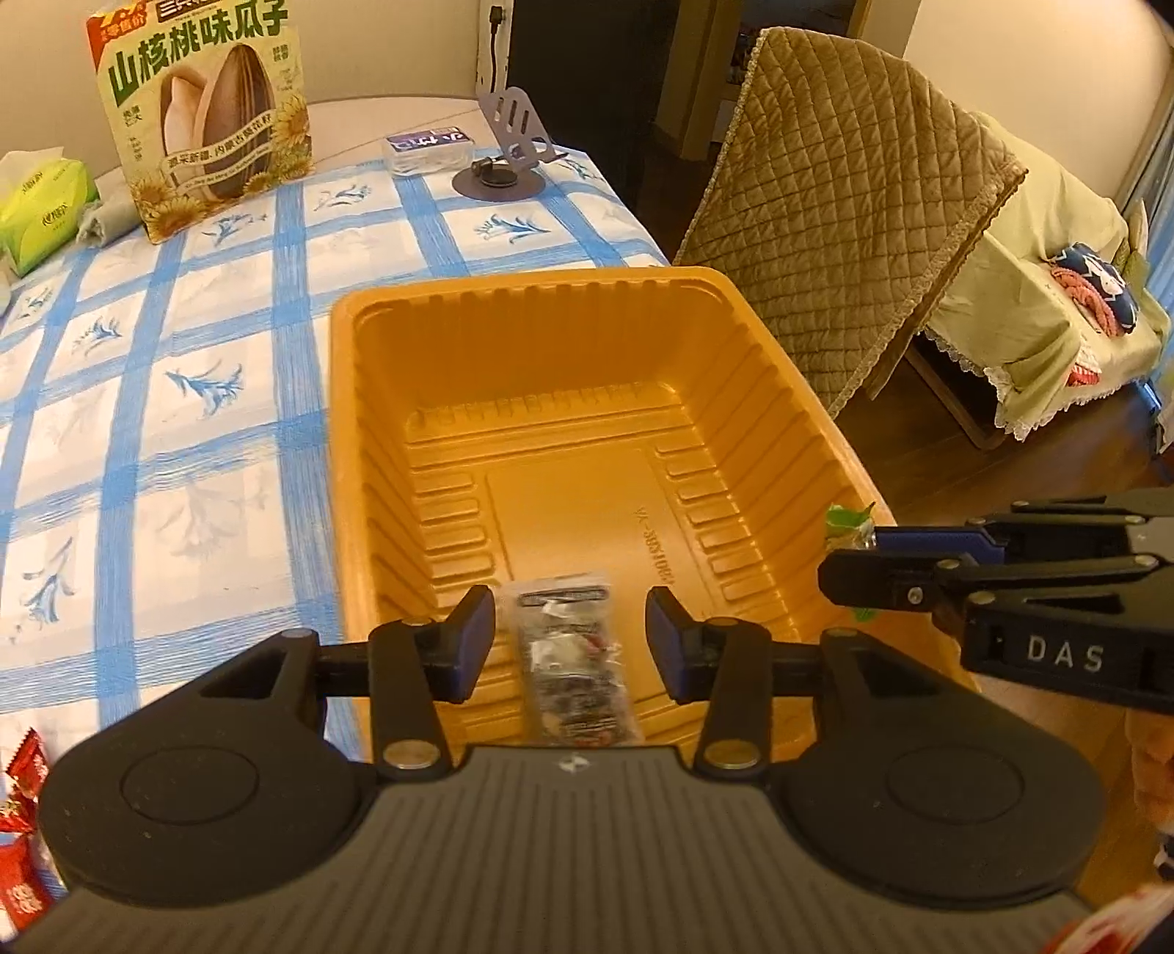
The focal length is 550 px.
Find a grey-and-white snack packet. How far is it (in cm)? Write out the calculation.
Location: (577, 661)
Edge pixels: (523, 676), (618, 655)
Size in pixels = sqrt((618 - 523)**2 + (676 - 655)**2) = 97 px
Physical size ~ 3.7 cm
Depth = focal length * physical size / size in pixels = 550 * 3.7 / 97 = 21.0 cm
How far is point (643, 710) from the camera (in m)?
0.21
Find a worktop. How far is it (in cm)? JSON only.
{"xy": [184, 353], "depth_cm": 29.9}
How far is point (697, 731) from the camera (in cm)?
20.8
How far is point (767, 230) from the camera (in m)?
0.73
